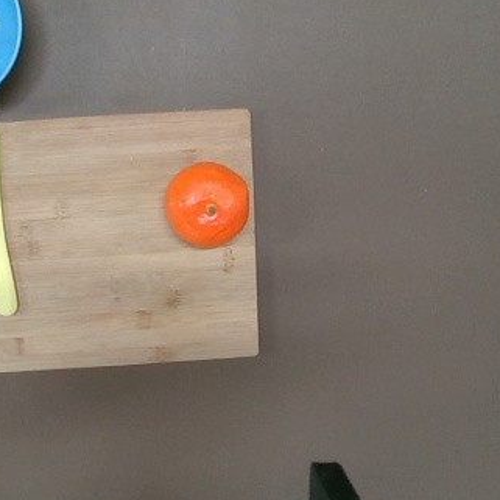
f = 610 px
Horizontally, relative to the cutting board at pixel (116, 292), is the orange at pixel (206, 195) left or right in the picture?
Right.

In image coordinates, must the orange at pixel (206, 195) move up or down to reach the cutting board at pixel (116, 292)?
Down.

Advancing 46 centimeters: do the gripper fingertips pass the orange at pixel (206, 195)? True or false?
True.

